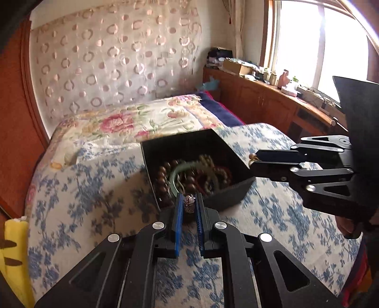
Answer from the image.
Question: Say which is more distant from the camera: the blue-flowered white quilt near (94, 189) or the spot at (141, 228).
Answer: The blue-flowered white quilt near (94, 189), by depth.

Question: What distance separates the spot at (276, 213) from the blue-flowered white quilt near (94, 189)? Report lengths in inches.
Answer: Estimated: 12.1 in.

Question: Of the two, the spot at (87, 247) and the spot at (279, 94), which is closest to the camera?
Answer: The spot at (87, 247) is closer to the camera.

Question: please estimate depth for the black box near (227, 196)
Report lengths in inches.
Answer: 6.8 in.

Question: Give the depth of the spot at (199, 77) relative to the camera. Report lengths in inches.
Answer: It's roughly 76.9 in from the lens.

